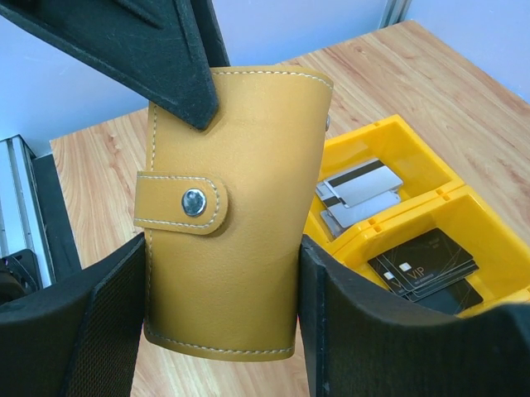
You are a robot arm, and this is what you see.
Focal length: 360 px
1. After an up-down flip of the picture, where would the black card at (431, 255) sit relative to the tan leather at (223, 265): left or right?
right
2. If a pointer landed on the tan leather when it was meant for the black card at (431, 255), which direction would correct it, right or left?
right
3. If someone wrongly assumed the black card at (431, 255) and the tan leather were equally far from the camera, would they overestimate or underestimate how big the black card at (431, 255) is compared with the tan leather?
underestimate
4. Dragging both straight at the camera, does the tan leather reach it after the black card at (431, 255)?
no
